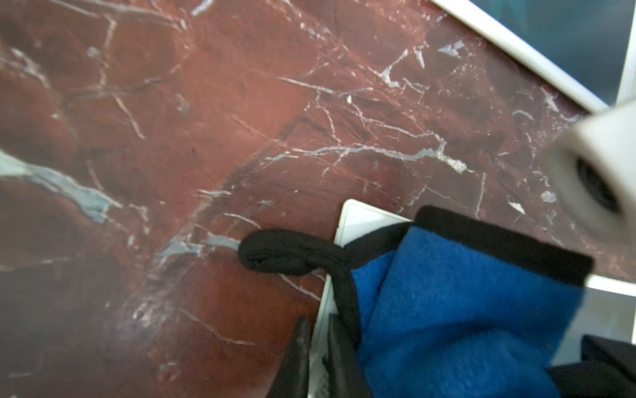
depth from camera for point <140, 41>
It's roughly 0.081 metres from the lens.
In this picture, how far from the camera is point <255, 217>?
Estimated at 0.092 metres.
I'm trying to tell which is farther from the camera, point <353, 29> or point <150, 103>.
Probably point <353, 29>.
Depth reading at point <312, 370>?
Roughly 0.098 metres.
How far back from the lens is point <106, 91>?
0.078 metres, roughly.
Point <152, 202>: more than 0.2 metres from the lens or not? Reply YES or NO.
NO
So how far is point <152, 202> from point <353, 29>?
It's about 0.110 metres.
